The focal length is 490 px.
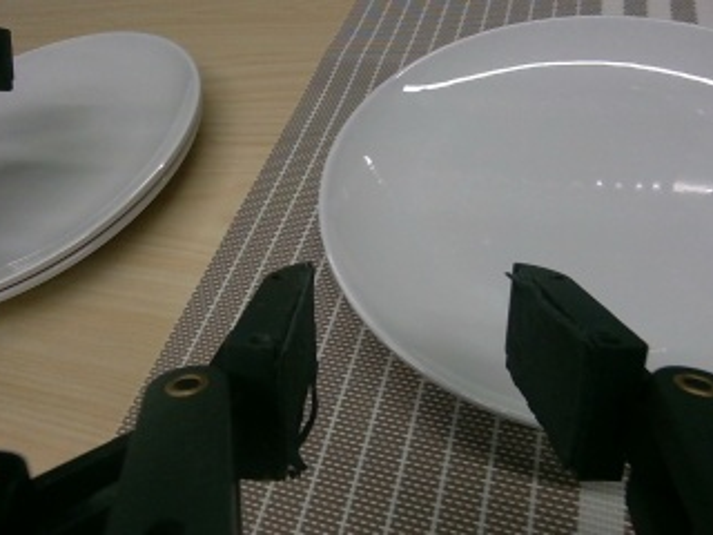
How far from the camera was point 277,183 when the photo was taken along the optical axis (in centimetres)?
23.1

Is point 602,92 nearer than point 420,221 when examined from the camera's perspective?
No

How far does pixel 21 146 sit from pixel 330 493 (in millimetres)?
273

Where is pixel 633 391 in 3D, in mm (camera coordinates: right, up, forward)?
(39, -17, 66)

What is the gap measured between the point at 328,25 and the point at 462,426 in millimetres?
264

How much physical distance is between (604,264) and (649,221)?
2.7 cm

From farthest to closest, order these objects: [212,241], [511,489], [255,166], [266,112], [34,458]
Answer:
[266,112] → [255,166] → [212,241] → [34,458] → [511,489]

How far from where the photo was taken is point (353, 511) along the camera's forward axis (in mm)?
142

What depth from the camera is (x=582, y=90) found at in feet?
0.739

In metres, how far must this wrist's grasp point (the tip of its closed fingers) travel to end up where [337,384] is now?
0.066

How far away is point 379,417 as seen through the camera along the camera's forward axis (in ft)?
0.511

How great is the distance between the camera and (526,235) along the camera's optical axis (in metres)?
0.184

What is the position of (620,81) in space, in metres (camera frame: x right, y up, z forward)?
(0.125, 0.088, 0.225)

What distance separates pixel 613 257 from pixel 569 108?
0.283 ft

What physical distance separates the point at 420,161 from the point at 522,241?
0.210 feet

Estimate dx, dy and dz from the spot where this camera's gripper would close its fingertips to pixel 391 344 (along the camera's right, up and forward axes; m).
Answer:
(-0.002, -0.017, 0.036)

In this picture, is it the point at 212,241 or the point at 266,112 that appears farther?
the point at 266,112

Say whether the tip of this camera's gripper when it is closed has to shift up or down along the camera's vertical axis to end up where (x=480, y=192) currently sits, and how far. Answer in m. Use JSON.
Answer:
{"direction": "up", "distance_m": 0.038}

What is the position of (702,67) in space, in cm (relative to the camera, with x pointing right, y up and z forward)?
(15.6, 9.0, 21.1)

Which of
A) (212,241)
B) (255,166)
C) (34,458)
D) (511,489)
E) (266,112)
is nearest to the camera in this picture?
(511,489)

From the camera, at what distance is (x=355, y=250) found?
0.585ft

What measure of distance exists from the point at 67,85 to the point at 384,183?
230mm

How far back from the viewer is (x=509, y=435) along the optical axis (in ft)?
0.474

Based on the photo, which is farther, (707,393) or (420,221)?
(420,221)

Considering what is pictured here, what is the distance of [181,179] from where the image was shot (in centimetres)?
24.8

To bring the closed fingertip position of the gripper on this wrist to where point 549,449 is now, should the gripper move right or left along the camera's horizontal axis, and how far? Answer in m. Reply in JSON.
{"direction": "right", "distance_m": 0.044}

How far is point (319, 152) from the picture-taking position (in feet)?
0.781
